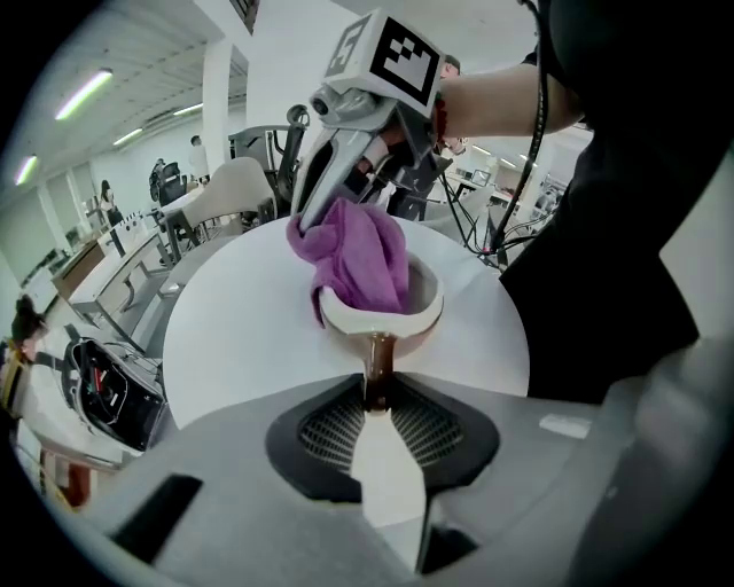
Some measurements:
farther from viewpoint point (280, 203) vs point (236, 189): point (280, 203)
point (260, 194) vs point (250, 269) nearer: point (250, 269)
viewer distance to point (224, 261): 229 millimeters
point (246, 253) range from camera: 252 millimeters
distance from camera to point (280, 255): 264 millimeters
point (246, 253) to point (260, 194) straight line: 675 millimeters
